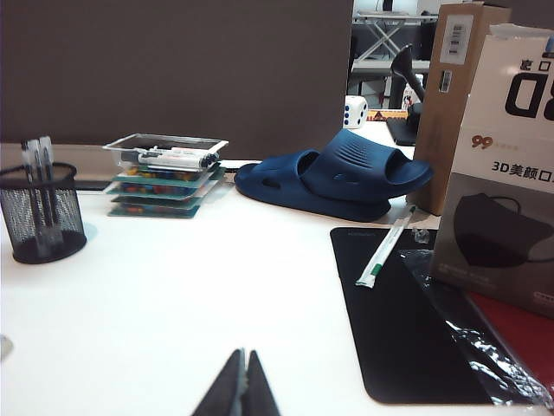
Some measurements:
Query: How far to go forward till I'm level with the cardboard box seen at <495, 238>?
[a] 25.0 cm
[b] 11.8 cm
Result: [a] 25.0 cm
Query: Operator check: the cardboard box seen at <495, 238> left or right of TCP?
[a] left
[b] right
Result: [b] right
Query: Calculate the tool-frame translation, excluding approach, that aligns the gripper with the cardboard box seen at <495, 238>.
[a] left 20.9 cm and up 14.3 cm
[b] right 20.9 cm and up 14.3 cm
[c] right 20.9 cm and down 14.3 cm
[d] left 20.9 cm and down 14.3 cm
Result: [c] right 20.9 cm and down 14.3 cm
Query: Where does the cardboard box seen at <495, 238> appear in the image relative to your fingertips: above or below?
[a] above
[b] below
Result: [a] above
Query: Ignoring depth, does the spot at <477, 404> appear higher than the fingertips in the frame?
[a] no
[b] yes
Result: [a] no
